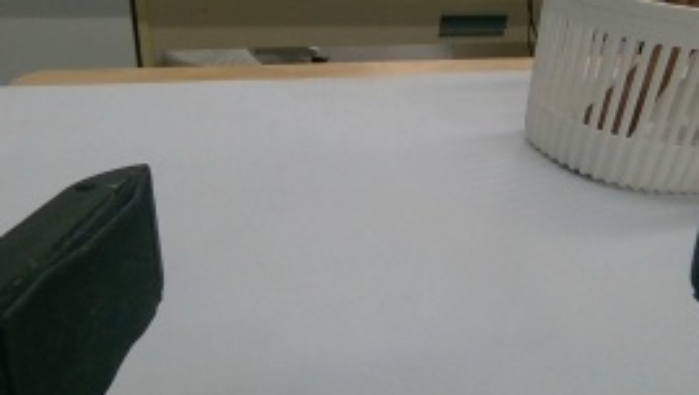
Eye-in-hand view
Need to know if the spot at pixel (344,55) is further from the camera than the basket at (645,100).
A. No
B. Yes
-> B.
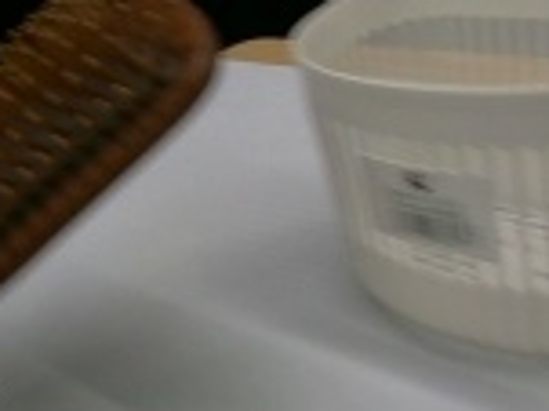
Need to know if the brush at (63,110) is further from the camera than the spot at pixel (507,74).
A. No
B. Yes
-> A.
